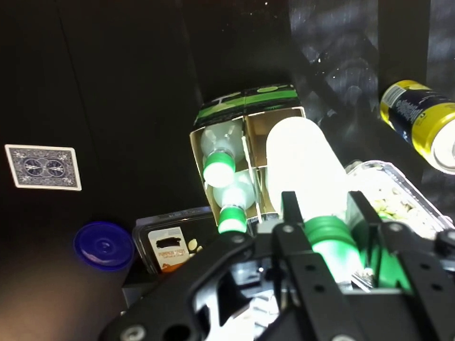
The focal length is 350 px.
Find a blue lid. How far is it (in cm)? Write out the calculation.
Pixel: (104, 246)
Endpoints: (77, 232), (132, 259)
Apparent size = √((132 − 77)² + (259 − 232)²) = 61 px
Physical size ≈ 8.8 cm
Depth = focal length × physical size ÷ apparent size = 350 × 8.8 ÷ 61 = 50.5 cm
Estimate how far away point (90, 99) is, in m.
0.427
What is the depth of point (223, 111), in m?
0.355
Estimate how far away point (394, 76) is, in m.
0.408
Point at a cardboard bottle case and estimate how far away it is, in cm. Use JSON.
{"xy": [259, 105], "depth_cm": 34.2}
